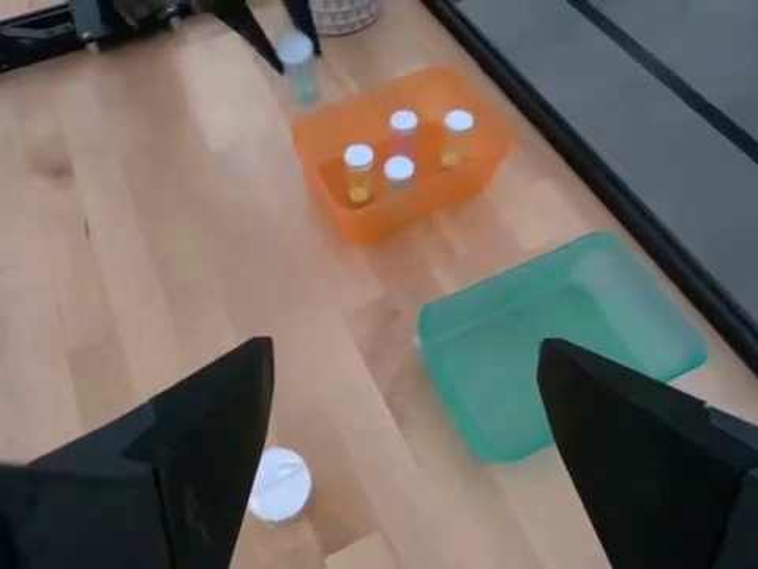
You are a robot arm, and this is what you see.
From the camera's view, the space between the white cap near (281, 487) and the small bottle near (457, 119) lies on which side of the white cap near (281, 487), left or right? Answer in JSON.
Answer:
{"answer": "right"}
Would the white cap near (281, 487) need a longer hook than the small bottle near (457, 119) to pull it in to the camera? Answer in JSON.
Answer:
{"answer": "no"}
If the small bottle near (457, 119) is to end up where the white cap near (281, 487) is now, must it go left or right in the camera view? Answer in JSON.
Answer:
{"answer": "left"}
In top-left-origin pixel coordinates, would checking whether the y of the white cap near (281, 487) exceeds the y of the small bottle near (457, 119) return true? Answer in JSON.
Answer:
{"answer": "yes"}
